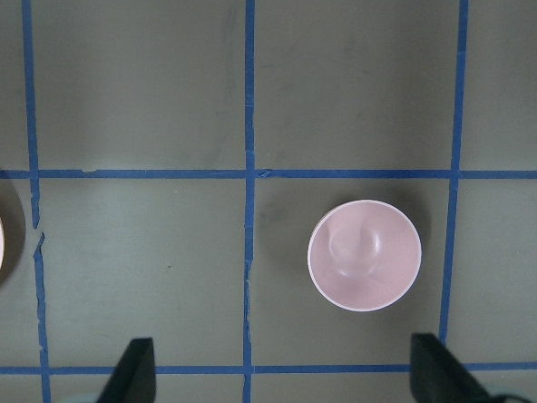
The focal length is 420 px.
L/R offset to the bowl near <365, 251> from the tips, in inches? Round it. 5 in to the right, approximately.
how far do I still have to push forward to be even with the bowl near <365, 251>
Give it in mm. Approx. 332 mm.
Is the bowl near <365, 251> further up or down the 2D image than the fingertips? The bowl near <365, 251> is further up in the 2D image.
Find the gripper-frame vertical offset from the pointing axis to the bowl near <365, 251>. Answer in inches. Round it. It's 2 in down in the gripper's frame.
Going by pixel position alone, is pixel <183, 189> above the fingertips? Yes.
